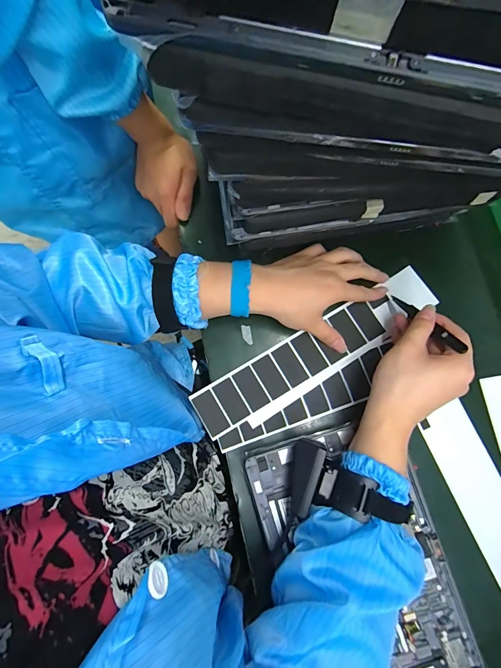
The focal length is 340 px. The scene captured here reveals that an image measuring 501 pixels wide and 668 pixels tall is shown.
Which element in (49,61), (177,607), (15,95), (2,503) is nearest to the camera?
(2,503)

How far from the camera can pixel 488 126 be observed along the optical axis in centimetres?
16.1

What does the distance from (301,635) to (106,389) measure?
0.791 ft

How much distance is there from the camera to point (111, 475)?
23.8 cm

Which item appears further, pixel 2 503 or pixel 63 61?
pixel 63 61

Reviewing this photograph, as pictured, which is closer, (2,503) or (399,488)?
(2,503)

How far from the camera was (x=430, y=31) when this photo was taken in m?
0.142

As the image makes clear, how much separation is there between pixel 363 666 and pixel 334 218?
1.181ft

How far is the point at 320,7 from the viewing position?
0.455ft

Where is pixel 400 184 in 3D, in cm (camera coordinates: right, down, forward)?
(11.7, -11.7, 26.8)

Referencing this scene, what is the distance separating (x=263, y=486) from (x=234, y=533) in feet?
0.571

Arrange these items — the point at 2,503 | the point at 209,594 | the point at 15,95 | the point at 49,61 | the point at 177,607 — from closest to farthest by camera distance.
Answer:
the point at 2,503, the point at 177,607, the point at 209,594, the point at 49,61, the point at 15,95

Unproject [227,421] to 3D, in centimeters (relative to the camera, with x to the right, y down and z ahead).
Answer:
(-2.6, 10.1, 39.5)

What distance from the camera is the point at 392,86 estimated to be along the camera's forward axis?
6.01 inches

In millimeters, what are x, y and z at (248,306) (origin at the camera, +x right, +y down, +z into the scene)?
(-2, -28, 343)

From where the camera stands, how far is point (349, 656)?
0.254m

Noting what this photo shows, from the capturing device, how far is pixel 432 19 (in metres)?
0.137

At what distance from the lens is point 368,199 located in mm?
301

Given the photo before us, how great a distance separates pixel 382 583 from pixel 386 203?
31.5 centimetres

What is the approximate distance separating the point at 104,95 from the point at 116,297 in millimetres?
191

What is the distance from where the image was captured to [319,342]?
15.92 inches

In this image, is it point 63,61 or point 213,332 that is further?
point 213,332

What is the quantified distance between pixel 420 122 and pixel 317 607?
329 mm
